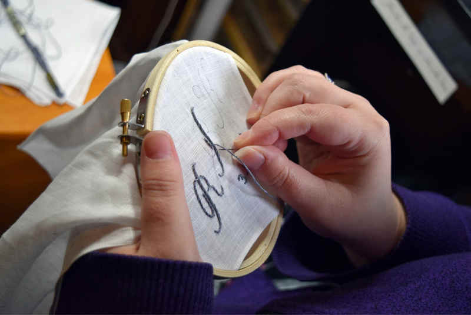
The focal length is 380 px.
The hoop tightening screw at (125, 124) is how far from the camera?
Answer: Roughly 17.6 cm
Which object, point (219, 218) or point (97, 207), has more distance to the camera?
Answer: Point (219, 218)
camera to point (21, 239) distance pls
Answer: Roughly 17.7 cm
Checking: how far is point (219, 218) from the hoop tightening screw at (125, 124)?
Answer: Roughly 7.2 cm
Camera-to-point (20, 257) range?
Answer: Roughly 17.9 cm
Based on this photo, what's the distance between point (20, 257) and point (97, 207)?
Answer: Roughly 4.6 cm
